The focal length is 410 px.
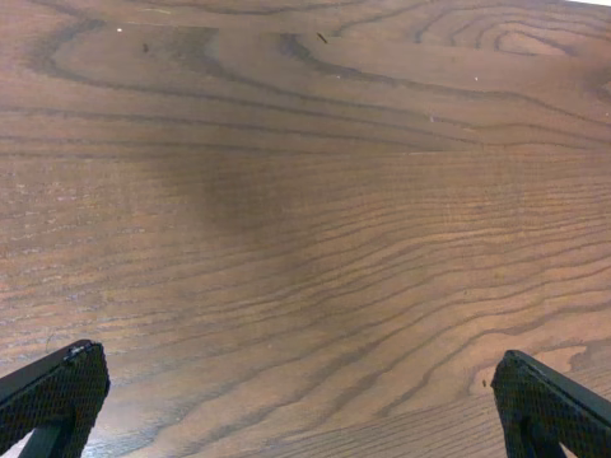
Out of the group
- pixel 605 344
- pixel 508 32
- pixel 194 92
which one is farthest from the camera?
pixel 508 32

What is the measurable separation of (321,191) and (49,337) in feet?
0.64

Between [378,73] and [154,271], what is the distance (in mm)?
230

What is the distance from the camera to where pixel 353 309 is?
0.960 ft

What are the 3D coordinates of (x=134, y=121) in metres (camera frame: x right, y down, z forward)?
(-0.112, -0.070, 0.266)

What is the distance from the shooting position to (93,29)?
0.27 meters

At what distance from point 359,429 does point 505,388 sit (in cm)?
21.2

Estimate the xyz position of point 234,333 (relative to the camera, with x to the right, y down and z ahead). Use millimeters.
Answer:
(-45, 67, 264)

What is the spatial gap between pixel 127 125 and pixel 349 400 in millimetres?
234

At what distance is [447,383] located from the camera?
30.6 cm

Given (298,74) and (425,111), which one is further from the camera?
(425,111)

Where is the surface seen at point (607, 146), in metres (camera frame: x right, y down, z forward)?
(0.296, -0.081, 0.407)

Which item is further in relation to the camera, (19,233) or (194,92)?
(194,92)

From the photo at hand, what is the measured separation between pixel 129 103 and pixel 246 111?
78 millimetres

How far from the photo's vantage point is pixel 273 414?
10.36 inches

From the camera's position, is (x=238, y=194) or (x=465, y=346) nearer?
(x=238, y=194)

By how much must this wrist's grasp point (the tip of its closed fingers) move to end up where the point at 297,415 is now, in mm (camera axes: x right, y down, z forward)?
(-3, 87, 173)

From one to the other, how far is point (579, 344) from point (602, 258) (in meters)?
0.08

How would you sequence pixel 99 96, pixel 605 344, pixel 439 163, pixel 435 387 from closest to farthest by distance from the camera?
pixel 99 96, pixel 435 387, pixel 439 163, pixel 605 344

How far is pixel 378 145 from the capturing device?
1.058ft

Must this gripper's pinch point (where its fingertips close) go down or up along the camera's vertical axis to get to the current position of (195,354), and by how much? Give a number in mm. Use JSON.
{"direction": "down", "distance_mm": 43}

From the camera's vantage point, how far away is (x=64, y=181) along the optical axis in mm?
247

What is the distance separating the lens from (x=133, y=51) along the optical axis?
10.78 inches

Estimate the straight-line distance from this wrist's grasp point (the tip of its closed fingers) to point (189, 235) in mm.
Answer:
188

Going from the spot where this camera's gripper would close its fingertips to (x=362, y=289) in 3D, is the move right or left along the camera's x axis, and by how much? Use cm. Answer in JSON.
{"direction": "right", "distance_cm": 4.3}

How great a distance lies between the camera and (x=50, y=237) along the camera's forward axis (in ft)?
0.79

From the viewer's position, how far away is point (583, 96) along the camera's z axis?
40.9 centimetres
